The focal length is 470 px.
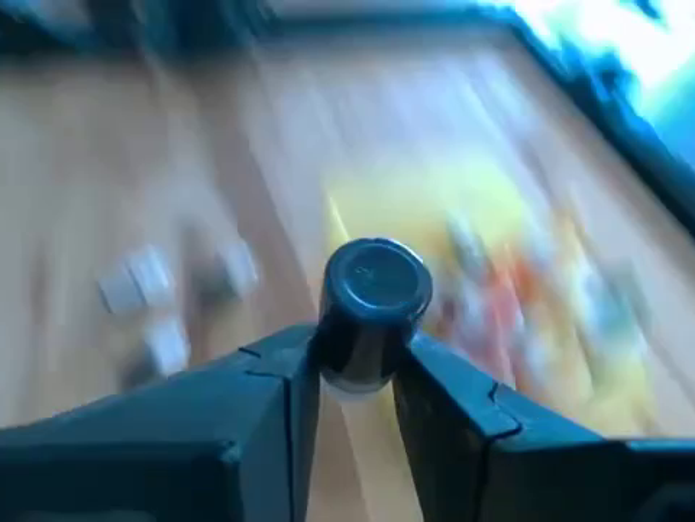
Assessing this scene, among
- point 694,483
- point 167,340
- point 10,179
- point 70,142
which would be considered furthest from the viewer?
point 70,142

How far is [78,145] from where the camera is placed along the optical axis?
14.80 inches

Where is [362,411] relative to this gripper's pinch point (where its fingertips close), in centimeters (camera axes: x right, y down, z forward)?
(0.6, 7.0, 17.0)

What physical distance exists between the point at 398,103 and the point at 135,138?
24.7 cm

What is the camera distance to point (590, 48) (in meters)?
0.523

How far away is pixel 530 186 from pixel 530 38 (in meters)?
0.236

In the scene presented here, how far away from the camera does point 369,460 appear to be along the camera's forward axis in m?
0.264

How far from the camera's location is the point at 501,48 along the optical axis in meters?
0.541

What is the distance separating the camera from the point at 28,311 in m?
0.286

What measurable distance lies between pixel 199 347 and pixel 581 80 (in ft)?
1.516

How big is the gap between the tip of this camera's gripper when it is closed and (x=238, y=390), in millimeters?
51

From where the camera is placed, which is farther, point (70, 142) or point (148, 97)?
point (148, 97)

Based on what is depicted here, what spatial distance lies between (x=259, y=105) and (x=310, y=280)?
19.9 centimetres

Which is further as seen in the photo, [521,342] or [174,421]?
[521,342]

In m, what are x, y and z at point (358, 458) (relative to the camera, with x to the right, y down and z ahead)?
(0.006, 0.111, 0.263)

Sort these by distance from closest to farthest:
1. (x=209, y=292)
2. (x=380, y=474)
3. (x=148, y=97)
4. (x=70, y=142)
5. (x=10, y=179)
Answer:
(x=380, y=474)
(x=209, y=292)
(x=10, y=179)
(x=70, y=142)
(x=148, y=97)

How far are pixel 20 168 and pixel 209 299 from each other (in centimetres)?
20.0

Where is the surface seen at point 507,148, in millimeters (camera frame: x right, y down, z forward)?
(146, -103, 440)

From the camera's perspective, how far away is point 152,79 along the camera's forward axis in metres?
0.438

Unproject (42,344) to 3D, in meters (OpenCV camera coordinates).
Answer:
(-0.188, 0.051, 0.275)

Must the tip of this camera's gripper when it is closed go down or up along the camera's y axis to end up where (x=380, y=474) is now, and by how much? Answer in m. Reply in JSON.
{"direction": "down", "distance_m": 0.100}

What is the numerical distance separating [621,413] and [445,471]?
0.926 feet

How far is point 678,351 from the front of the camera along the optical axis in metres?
0.333

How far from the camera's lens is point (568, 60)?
513 millimetres

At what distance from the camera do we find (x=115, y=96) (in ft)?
1.371

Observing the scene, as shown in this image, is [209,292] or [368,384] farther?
[209,292]

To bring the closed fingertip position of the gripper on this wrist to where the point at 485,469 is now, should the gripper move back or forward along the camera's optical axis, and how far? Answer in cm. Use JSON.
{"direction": "back", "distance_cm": 5.0}
